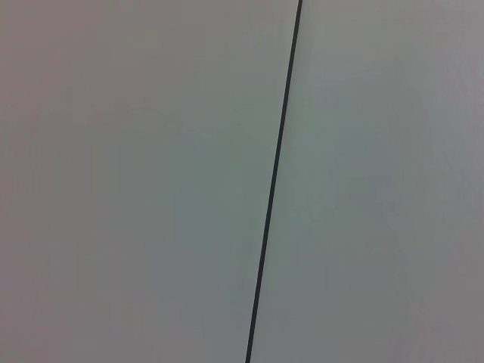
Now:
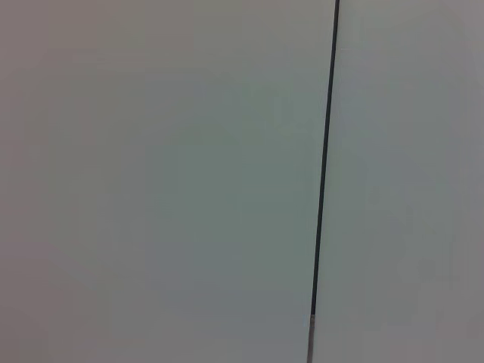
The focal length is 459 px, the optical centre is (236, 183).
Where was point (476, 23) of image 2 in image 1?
[422, 112]
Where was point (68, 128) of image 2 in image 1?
out of view
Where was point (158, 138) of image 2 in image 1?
[93, 200]
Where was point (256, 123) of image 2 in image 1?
[199, 193]
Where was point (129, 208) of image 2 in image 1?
[53, 274]
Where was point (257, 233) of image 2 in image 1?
[190, 310]
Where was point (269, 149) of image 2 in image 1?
[211, 220]
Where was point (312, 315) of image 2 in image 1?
out of view
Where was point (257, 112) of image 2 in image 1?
[201, 181]
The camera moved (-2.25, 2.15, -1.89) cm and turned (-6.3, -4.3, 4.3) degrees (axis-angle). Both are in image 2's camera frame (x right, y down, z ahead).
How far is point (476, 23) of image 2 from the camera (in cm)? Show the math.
In image 1: (422, 112)
Lens distortion: small
Without the rotation = (422, 112) rotated by (6.3, 4.3, -4.3) degrees = (461, 40)
Shift in y = 40 - 23 = 17 px
Pixels from centre = 40 - 183 = -143 px
Depth = (focal length * move down - pixels from centre * move ahead) / shift = (459 * 2.15 - (-143) * (-1.89)) / 17 = (986.85 - 270.27) / 17 = 716.58 / 17 = 42.2 cm
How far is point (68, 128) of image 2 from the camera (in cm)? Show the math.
In image 1: out of view, so can't triangulate
Depth by eye ~ 46.4 cm
